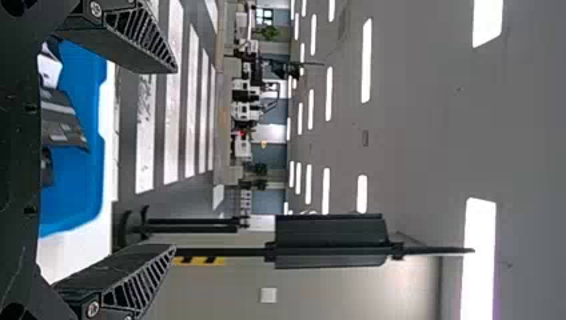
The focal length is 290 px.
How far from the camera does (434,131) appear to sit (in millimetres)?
2668

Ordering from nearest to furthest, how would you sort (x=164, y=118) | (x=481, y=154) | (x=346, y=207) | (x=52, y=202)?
1. (x=52, y=202)
2. (x=481, y=154)
3. (x=164, y=118)
4. (x=346, y=207)

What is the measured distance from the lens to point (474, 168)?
2.16 metres

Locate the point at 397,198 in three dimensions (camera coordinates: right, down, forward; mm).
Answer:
(1314, 460, 3343)

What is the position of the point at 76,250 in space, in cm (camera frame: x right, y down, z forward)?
(-34.4, 15.3, 47.6)

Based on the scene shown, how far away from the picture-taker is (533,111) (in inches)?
66.83

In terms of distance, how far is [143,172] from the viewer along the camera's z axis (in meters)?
2.54

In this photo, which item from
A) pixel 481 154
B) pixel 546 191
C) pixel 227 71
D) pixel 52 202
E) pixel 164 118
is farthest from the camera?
pixel 227 71

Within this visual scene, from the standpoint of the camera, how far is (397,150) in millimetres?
3368

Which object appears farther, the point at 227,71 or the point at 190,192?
the point at 227,71

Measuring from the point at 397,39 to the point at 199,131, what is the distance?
319.9cm

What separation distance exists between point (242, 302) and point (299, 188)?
750.7cm

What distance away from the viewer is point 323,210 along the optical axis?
6.67 meters

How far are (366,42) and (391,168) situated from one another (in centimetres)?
210.2

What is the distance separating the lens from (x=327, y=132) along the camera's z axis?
655.6cm

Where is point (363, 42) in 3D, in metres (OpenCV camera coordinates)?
(1.250, -1.824, 4.497)

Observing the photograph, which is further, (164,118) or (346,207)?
(346,207)

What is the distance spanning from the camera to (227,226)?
8.161 feet

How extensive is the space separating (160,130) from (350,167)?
125.27 inches

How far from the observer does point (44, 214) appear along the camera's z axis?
1.206ft

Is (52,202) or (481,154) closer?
(52,202)

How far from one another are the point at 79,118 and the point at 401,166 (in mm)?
3298

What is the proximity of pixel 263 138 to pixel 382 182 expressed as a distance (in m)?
8.37
